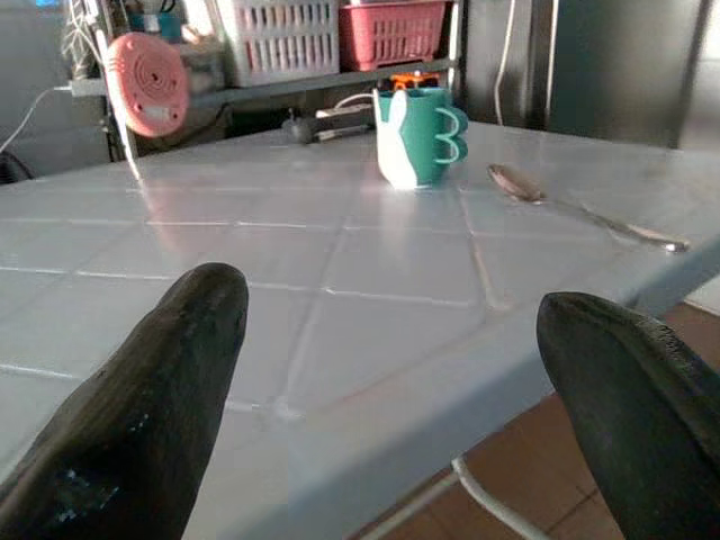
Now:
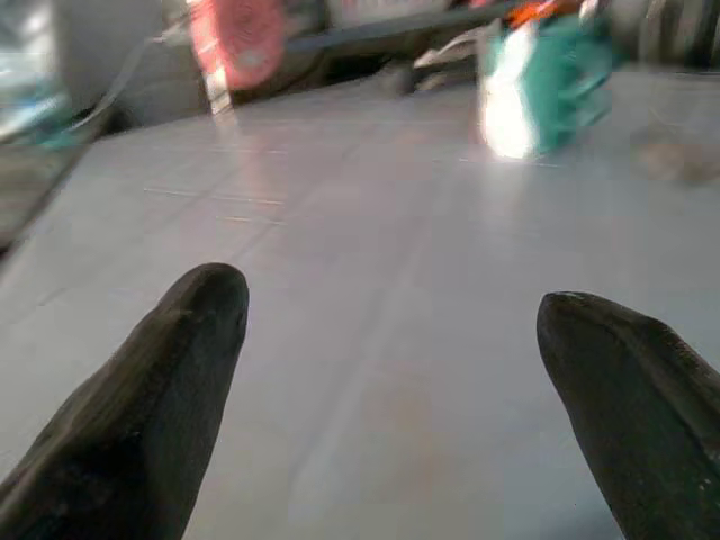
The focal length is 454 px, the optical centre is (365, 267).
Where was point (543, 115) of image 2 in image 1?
[423, 154]
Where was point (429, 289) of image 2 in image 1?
[349, 280]
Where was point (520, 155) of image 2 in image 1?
[407, 187]
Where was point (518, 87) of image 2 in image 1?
[402, 133]
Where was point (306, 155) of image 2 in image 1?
[225, 193]
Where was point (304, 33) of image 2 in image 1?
[208, 90]
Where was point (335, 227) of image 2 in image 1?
[264, 245]
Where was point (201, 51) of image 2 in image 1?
[111, 102]
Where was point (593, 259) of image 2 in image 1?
[466, 251]
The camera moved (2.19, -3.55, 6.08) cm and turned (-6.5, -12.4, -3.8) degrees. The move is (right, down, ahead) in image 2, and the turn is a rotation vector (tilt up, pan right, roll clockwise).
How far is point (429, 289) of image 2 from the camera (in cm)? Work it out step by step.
Match in image 1: (349, 280)
Lens distortion: small
With the camera's turn undone = (349, 280) rotated by (6.5, 12.4, 3.8) degrees = (449, 230)
Shift in y = 230 - 289 = -59 px
Pixels from centre = 230 - 267 = -37 px
Depth = (focal length × move down - pixels from centre × move ahead) / shift = (454 × (-3.55) - (-37) × 6.08) / (-59) = (-1611.7 - (-224.96)) / (-59) = -1386.74 / (-59) = 23.5 cm
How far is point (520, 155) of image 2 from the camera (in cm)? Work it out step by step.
Match in image 1: (407, 187)
Lens distortion: small
With the camera's turn undone = (407, 187) rotated by (6.5, 12.4, 3.8) degrees = (520, 134)
Shift in y = 134 - 155 = -21 px
Pixels from centre = 134 - 267 = -133 px
Depth = (focal length × move down - pixels from centre × move ahead) / shift = (454 × (-3.55) - (-133) × 6.08) / (-21) = (-1611.7 - (-808.64)) / (-21) = -803.06 / (-21) = 38.2 cm
